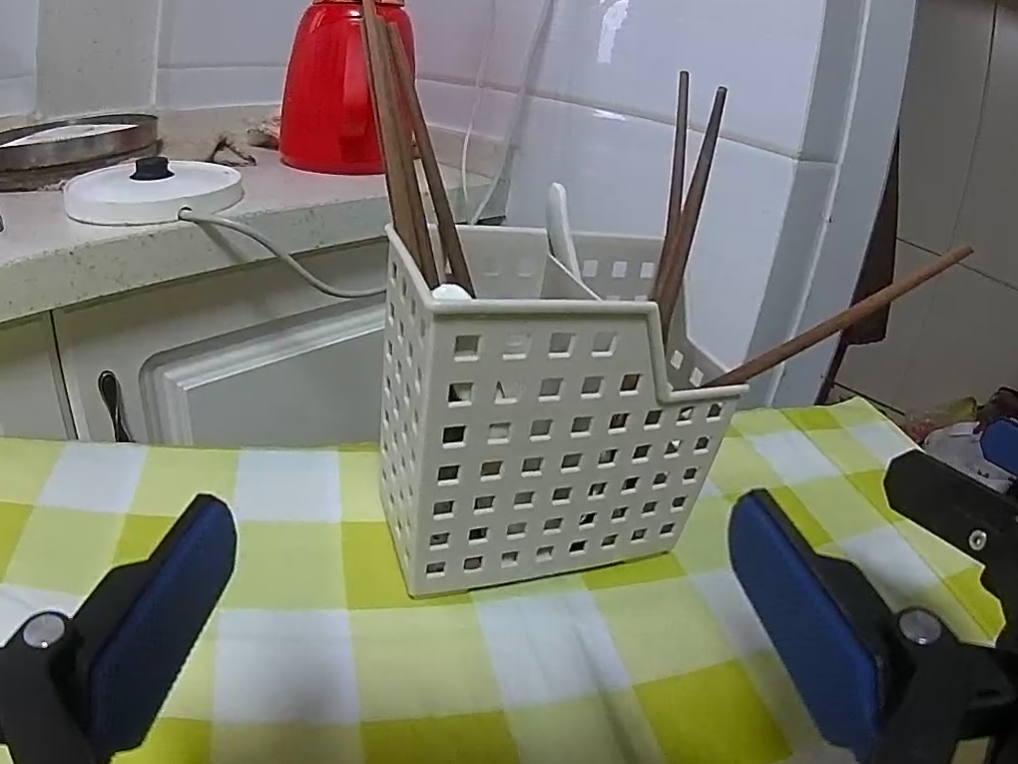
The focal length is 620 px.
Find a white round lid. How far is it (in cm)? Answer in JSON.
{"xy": [144, 193], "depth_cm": 39.0}
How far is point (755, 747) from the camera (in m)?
0.191
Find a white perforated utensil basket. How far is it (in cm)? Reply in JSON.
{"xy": [543, 440], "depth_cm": 22.9}
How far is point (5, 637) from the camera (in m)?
0.180
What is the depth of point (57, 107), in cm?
62.2
